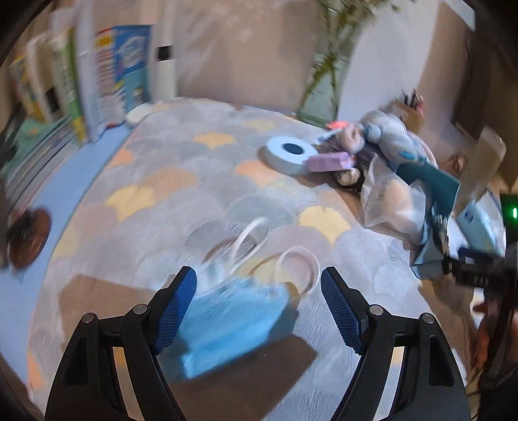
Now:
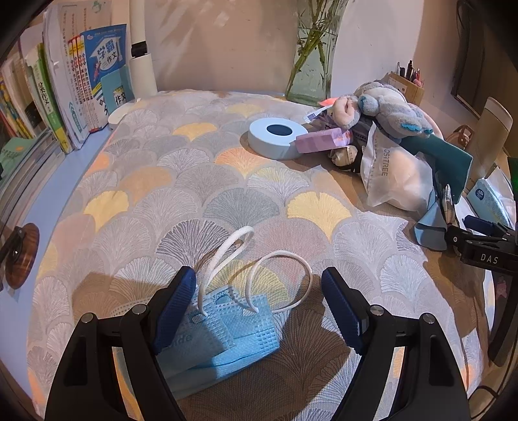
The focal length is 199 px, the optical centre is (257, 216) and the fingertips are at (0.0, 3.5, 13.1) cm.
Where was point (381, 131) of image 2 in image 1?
[381, 158]
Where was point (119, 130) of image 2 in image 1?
[141, 129]
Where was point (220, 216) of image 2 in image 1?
[242, 219]
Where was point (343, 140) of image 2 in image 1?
[348, 163]
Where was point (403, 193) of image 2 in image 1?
[397, 217]
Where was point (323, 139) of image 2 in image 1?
[332, 161]
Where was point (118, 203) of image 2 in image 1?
[143, 197]
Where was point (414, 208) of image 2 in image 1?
[406, 230]
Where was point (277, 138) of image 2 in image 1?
[291, 156]
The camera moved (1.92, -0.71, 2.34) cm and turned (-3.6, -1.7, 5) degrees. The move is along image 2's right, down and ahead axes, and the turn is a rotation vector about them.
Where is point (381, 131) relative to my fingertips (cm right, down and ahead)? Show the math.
In image 1: (381, 158)
Lens distortion: too large to triangulate
Estimated depth ≈ 15.7 cm
Right of the camera ≈ 12.4 cm
Down from the camera ≈ -8.4 cm
From the fingertips = (right, down, depth) - fingertips = (12.4, -8.4, 15.7) - (0.0, 3.5, 13.1) = (12.4, -11.9, 2.6) cm
Between the fingers? no
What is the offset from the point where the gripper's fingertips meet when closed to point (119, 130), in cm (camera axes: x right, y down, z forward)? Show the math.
In image 1: (141, 129)
Lens distortion: too large to triangulate
Estimated depth ≈ 21.3 cm
Right of the camera ≈ -19.4 cm
Down from the camera ≈ -12.2 cm
From the fingertips = (right, down, depth) - fingertips = (-19.4, -12.2, 21.3) - (0.0, 3.5, 13.1) = (-19.4, -15.7, 8.2) cm
Between the fingers? no
